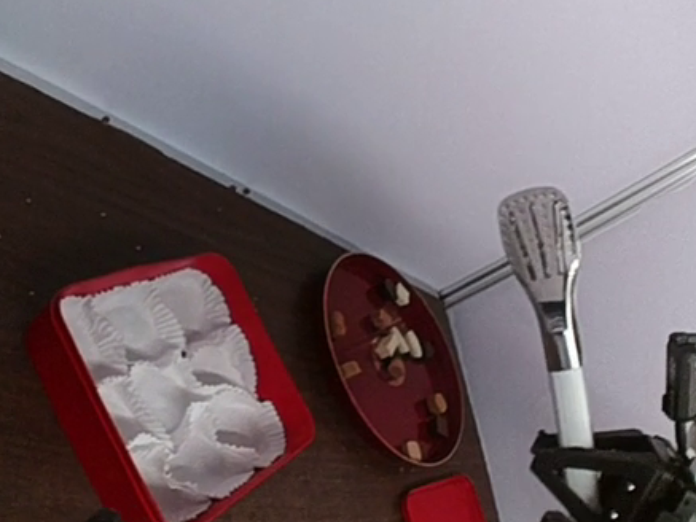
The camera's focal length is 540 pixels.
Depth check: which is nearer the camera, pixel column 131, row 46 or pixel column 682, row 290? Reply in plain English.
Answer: That's pixel column 131, row 46.
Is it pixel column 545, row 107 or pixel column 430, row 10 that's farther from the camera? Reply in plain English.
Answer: Pixel column 545, row 107, I'd say.
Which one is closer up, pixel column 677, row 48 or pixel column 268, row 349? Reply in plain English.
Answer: Pixel column 268, row 349, by the look of it.
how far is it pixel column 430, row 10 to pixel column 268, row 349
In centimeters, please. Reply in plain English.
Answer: Looks like 37.2cm.
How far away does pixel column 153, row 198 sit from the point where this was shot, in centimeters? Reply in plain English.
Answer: The camera is 50.7cm from pixel column 153, row 198.
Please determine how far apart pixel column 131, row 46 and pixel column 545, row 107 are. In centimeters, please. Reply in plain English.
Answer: It comes to 50.6cm.
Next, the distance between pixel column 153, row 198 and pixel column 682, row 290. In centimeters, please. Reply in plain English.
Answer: Somewhere around 77.2cm.
